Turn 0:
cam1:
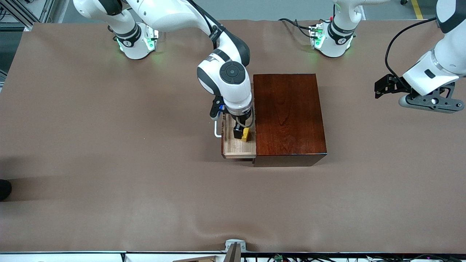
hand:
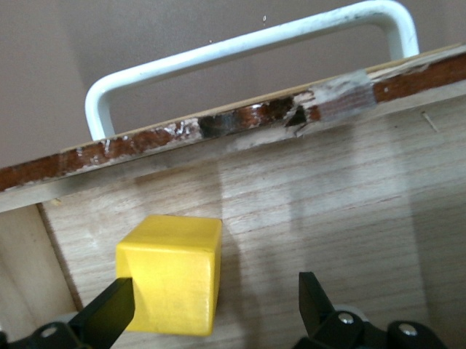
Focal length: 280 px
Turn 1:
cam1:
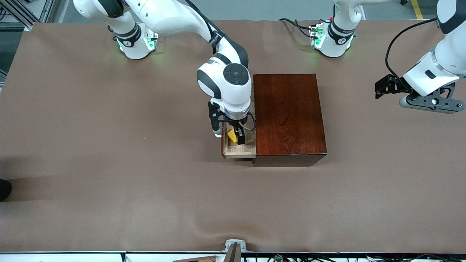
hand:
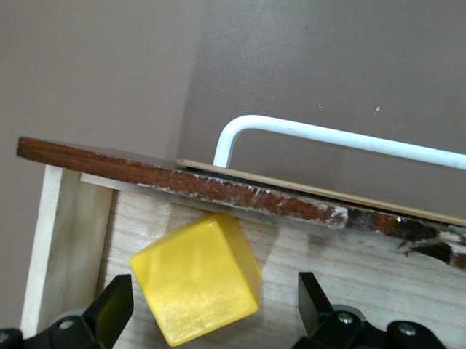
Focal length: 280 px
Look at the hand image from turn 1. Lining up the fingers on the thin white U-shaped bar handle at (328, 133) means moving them 2.2 inches to the right and 3.3 inches up.
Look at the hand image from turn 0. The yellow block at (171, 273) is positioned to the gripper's left.
